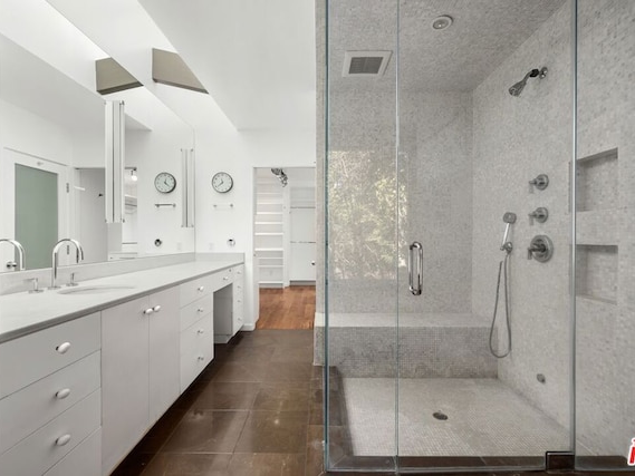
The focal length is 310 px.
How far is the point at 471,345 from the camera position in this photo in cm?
199

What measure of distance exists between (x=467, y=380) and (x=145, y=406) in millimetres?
1842

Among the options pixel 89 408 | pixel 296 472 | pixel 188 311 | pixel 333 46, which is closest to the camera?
pixel 89 408

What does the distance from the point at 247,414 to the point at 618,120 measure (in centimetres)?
250

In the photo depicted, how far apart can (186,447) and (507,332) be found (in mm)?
1923

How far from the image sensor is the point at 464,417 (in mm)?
1693

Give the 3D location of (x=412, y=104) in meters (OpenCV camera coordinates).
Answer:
(0.60, -0.85, 1.98)

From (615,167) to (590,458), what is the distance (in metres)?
1.36

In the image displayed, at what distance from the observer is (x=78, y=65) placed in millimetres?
1991

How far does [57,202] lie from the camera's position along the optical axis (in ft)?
6.03

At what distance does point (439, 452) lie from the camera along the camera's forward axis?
4.85 ft

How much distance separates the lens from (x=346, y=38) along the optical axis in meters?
1.88

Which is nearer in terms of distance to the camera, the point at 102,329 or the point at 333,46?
the point at 102,329

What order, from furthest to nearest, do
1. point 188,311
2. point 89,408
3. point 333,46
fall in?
point 188,311
point 333,46
point 89,408

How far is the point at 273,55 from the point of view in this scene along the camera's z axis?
241 cm

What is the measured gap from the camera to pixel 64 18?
1.90 m

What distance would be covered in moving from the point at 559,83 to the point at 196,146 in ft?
11.4

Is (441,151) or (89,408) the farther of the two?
(441,151)

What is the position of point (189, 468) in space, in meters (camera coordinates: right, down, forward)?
(-0.61, 1.10, 1.52)

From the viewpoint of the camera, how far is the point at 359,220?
6.52ft

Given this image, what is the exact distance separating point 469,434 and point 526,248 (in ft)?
3.49

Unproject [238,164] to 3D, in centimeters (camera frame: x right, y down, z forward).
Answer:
(-95, -89, 382)

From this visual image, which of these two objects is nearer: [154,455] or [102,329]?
[102,329]
